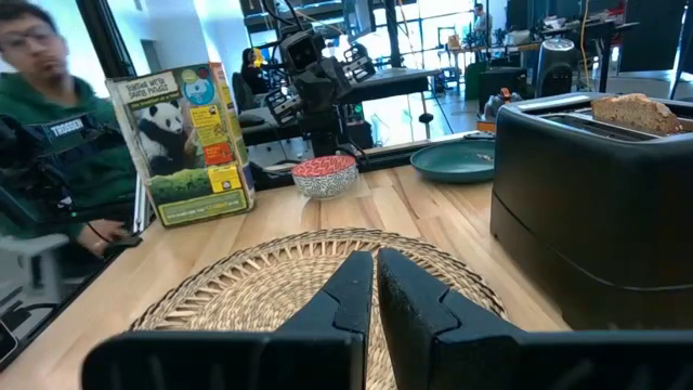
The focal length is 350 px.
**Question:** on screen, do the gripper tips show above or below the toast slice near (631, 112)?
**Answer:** below

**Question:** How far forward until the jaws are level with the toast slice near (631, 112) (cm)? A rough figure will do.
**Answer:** 19 cm

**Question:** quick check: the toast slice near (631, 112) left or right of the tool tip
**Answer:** right

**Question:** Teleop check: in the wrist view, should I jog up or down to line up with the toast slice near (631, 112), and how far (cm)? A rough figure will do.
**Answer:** up 2 cm

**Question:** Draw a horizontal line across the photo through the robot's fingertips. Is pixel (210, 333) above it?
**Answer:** no

